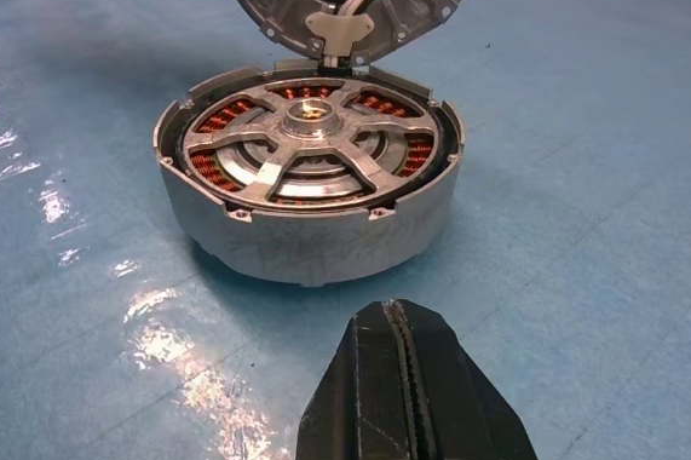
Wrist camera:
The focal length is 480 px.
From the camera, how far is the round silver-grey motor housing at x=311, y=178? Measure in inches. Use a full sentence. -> The camera is separated from the round silver-grey motor housing at x=311, y=178 by 5.7 inches.
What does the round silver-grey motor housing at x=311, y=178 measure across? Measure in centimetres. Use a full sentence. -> The round silver-grey motor housing at x=311, y=178 is approximately 9.0 centimetres in width.
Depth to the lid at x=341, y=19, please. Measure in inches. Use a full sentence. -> From the lens, the lid at x=341, y=19 is about 6.9 inches away.
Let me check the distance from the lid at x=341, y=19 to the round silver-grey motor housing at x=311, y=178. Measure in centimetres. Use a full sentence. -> Measured in 3D, the distance from the lid at x=341, y=19 to the round silver-grey motor housing at x=311, y=178 is 7.3 centimetres.
